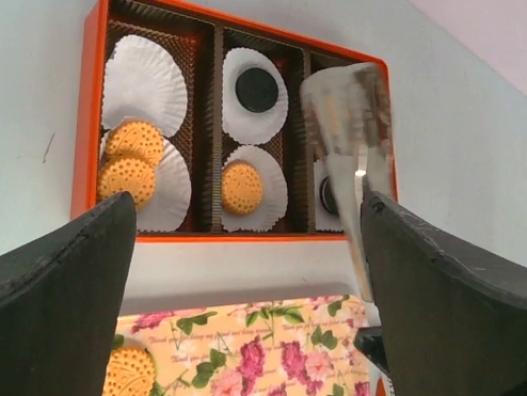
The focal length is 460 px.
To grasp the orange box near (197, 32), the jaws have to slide left.
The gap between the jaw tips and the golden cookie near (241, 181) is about 28.9 cm.
